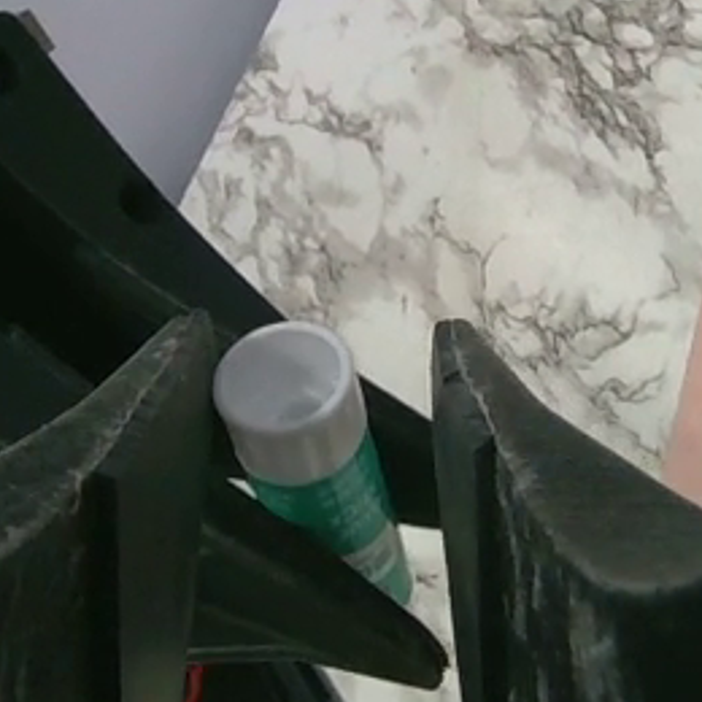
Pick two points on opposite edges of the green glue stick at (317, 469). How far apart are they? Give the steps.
Physical size ≈ 1.8 cm
Edges: (251, 487), (377, 454)
Size in the image = √((377 − 251)² + (487 − 454)²) = 130 px
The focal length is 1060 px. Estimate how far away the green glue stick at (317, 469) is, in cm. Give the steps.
Depth = focal length × physical size ÷ size in the image = 1060 × 1.8 ÷ 130 = 14.7 cm
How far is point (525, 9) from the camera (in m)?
0.542
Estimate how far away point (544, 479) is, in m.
0.087
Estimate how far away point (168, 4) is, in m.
0.751
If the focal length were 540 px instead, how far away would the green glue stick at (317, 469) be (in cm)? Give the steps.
Depth = focal length × physical size ÷ size in the image = 540 × 1.8 ÷ 130 = 7.5 cm
